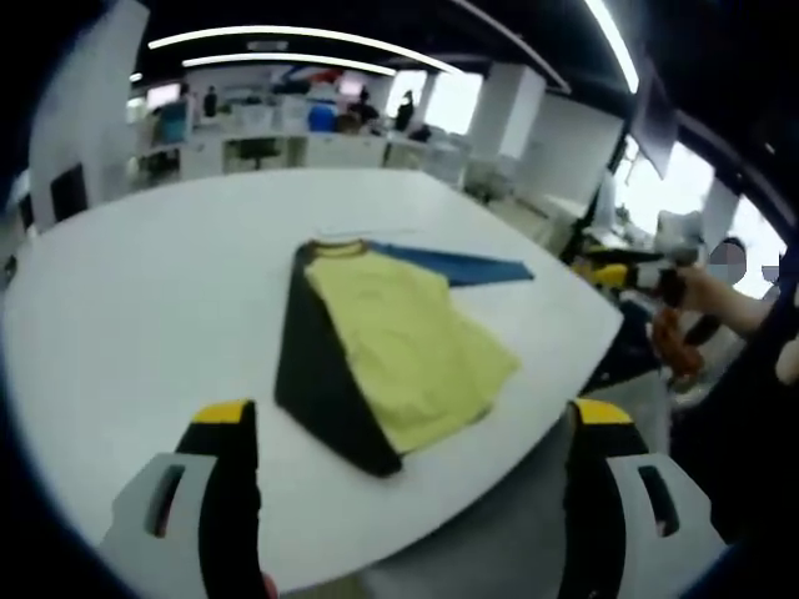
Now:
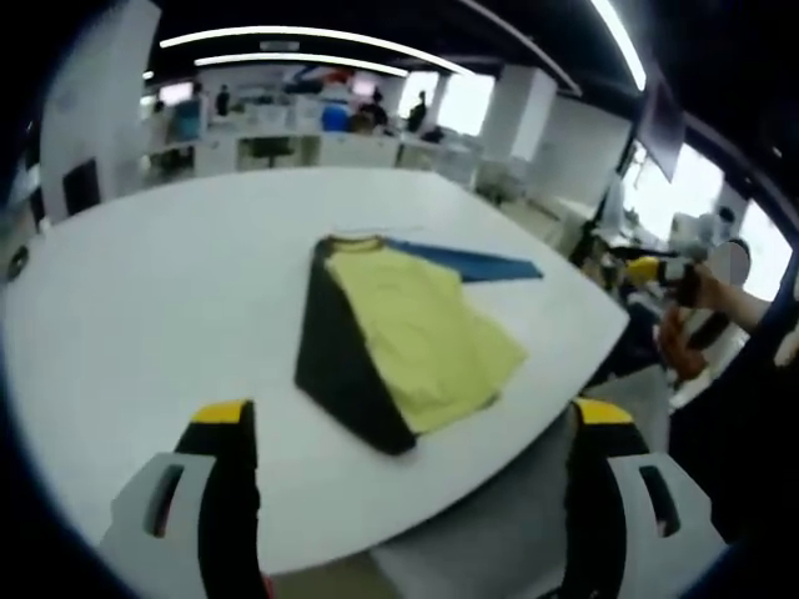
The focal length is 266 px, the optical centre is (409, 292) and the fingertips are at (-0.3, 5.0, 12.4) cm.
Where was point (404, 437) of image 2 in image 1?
[389, 458]
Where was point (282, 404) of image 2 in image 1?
[264, 419]
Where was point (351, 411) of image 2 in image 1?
[333, 430]
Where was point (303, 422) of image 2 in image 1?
[285, 441]
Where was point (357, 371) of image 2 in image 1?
[338, 386]
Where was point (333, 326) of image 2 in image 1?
[313, 338]
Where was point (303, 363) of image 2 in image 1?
[283, 378]
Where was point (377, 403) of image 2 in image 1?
[359, 422]
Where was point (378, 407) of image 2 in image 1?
[361, 426]
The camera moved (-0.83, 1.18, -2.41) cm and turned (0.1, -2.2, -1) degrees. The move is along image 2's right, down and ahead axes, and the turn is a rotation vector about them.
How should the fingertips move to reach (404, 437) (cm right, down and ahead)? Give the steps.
Match in image 1: (389, 458)
Lens distortion: too large to triangulate
Depth by eye ≈ 25.1 cm
Right of the camera ≈ -0.6 cm
Down from the camera ≈ 15.3 cm
Offset = (right, down, depth) - fingertips = (-0.6, 15.3, 25.1) - (-0.3, 5.0, 12.4) = (-0.3, 10.3, 12.7) cm
If I closed now, would that point be between the fingertips? no
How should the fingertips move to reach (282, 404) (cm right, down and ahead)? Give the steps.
Match in image 1: (264, 419)
Lens distortion: too large to triangulate
Depth by eye ≈ 26.9 cm
Right of the camera ≈ -15.0 cm
Down from the camera ≈ 13.3 cm
Offset = (right, down, depth) - fingertips = (-15.0, 13.3, 26.9) - (-0.3, 5.0, 12.4) = (-14.7, 8.3, 14.5) cm
If I closed now, would that point be between the fingertips? no
